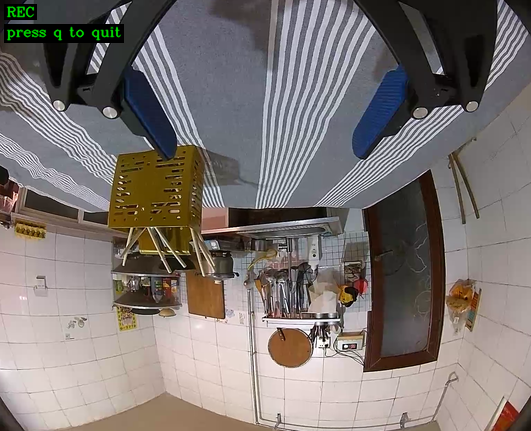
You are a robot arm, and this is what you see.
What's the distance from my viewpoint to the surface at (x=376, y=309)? 130.1cm
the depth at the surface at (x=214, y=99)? 21.2cm
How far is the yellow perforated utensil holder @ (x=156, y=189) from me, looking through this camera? 29.1cm
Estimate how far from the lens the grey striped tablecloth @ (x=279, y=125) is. 26.5cm
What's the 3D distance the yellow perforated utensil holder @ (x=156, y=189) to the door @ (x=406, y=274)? 162.3cm
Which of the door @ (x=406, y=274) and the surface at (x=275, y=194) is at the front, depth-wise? the surface at (x=275, y=194)
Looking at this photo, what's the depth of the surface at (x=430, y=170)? 131.4cm
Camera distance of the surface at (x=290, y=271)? 147.8cm
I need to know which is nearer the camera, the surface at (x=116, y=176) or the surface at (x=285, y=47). the surface at (x=285, y=47)
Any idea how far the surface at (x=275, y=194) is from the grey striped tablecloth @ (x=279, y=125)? 27.8cm
